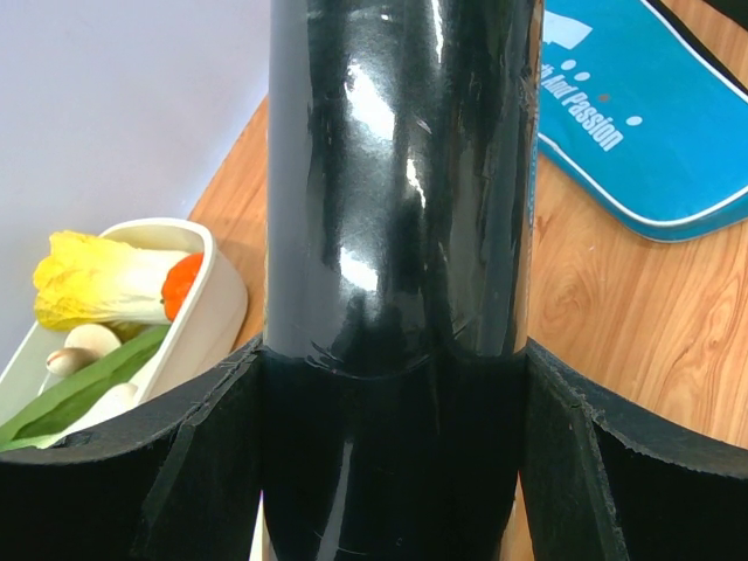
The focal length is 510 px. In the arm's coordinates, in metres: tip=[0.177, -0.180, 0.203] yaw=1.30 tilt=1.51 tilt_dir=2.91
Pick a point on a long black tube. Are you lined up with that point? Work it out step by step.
Long black tube: pixel (406, 75)
Where the gripper would land if lowered vertically: (395, 344)
Offset right in the picture ≈ 0.042 m
Offset up in the picture ≈ 0.016 m
Picture right, in the arm's axes = (cos(yaw), sin(yaw)) = (cos(1.30), sin(1.30)) = (0.267, 0.964)
Picture up, in the arm's axes = (-sin(yaw), cos(yaw)) = (-0.964, 0.267)
Move = offset right × picture right + offset up × picture up = 0.042 × (0.267, 0.964) + 0.016 × (-0.964, 0.267) = (-0.004, 0.045) m
New position = tip + move = (0.177, -0.180) + (-0.004, 0.045) = (0.173, -0.135) m
Length of the move = √((-0.004)² + 0.045²) = 0.045 m
Lined up (within 0.02 m)? 0.045 ≥ 0.02, so no
